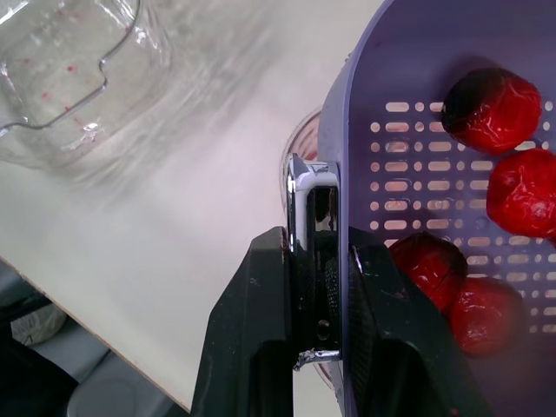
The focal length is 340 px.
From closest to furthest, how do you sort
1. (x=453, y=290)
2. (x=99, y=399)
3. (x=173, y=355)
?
(x=453, y=290), (x=173, y=355), (x=99, y=399)

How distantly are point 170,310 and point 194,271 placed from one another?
3.1cm

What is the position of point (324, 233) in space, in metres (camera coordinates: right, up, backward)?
(0.011, -0.005, -0.074)

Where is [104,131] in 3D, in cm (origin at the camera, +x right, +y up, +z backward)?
(-12.8, 5.8, -25.5)

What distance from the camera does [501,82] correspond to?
0.366ft

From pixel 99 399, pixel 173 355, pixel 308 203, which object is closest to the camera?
pixel 308 203

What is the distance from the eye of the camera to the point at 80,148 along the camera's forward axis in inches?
10.05

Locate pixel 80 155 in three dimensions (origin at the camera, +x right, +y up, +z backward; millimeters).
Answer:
(-147, 40, -255)

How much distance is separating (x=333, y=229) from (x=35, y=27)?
31.9 centimetres

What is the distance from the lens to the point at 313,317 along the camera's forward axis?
0.237 feet

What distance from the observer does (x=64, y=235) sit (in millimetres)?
250

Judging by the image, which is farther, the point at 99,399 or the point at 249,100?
the point at 99,399

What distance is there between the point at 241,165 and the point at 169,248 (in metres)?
0.08

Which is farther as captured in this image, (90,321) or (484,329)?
(90,321)

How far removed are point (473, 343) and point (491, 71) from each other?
0.10 metres

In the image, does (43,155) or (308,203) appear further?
(43,155)

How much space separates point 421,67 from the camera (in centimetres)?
12.1

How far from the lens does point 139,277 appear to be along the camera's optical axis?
0.791 ft

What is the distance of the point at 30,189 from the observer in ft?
0.84

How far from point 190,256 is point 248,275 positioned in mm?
180

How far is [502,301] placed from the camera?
0.13m

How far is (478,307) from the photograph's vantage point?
12.3 centimetres

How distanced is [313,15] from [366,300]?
0.25 metres
